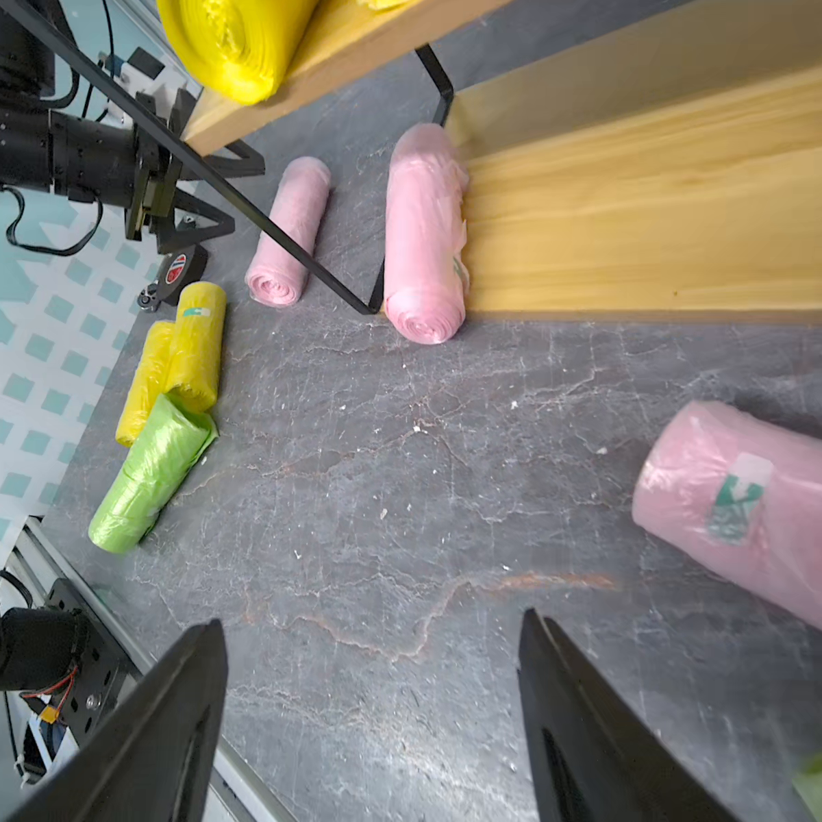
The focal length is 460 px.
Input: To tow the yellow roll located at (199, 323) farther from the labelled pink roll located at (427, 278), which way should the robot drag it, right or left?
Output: left
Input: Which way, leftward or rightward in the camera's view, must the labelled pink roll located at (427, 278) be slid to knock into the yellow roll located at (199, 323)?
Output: leftward
